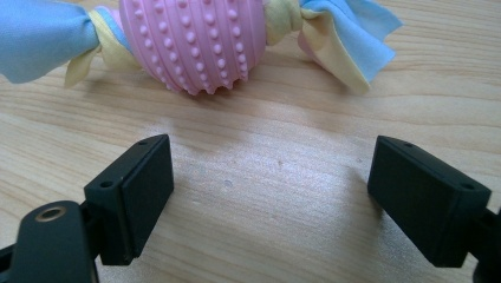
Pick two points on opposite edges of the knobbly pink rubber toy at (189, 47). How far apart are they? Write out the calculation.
Real size ≈ 4.8 cm
Edge pixels: (131, 47), (265, 47)
Size in the image = 265 - 131 = 134 px
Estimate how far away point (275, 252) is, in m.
0.092
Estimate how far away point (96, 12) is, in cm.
9.7
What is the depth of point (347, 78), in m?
0.104
